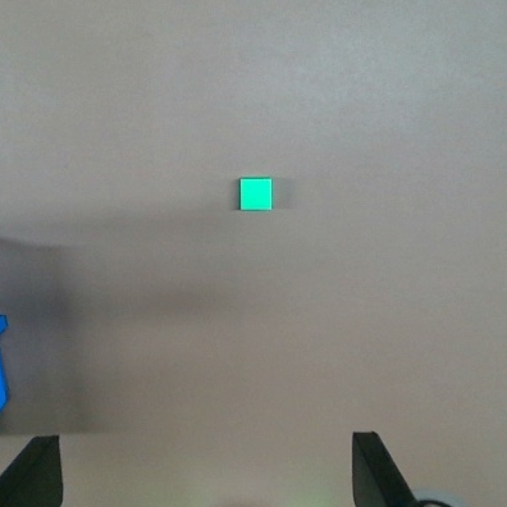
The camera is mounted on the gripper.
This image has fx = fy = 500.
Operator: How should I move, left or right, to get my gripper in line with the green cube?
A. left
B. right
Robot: B
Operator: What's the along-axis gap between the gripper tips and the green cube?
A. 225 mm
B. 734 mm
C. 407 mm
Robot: C
